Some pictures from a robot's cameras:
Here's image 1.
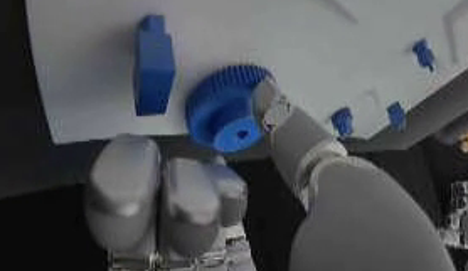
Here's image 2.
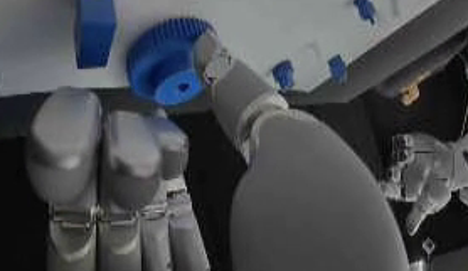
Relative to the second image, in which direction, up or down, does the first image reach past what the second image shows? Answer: Up.
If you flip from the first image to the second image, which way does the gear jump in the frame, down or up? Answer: Up.
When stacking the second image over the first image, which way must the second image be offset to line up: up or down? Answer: Down.
